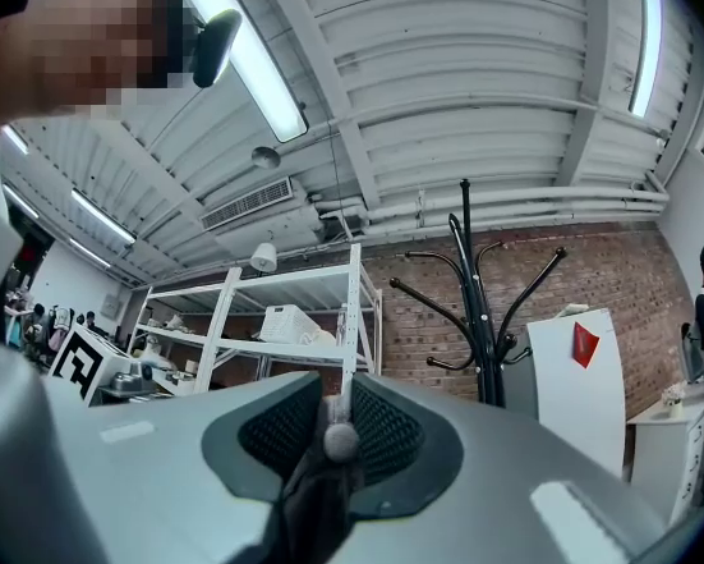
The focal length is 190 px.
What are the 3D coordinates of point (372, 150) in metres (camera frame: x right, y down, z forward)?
(0.175, -1.042, 1.355)

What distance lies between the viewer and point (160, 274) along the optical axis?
136.06 inches

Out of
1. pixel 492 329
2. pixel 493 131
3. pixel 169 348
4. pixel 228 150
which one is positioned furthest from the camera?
pixel 169 348

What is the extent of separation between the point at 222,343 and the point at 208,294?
646 mm

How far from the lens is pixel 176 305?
6.274ft

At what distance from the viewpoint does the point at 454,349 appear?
1224 mm

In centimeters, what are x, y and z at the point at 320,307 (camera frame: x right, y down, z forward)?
(-25.9, 20.9, 154.7)

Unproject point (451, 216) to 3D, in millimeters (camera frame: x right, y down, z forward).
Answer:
(291, -188, 517)

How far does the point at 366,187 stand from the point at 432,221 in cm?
61.0

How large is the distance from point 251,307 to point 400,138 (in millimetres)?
1944

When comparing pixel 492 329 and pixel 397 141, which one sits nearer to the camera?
pixel 492 329

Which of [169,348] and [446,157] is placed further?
[169,348]

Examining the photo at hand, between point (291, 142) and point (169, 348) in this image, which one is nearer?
point (291, 142)

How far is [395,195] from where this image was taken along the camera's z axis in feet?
5.669

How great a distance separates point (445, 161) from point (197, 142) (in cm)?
212.9

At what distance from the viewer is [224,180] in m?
1.563

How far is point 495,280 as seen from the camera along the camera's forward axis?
1.337 m

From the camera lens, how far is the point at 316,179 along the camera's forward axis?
5.262 feet

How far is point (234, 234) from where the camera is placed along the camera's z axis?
178.5 cm

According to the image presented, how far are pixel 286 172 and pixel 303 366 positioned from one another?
1671 millimetres

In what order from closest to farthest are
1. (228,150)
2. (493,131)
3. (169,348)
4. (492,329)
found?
1. (492,329)
2. (493,131)
3. (228,150)
4. (169,348)

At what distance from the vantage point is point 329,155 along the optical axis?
1394 mm

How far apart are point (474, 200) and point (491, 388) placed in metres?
1.395
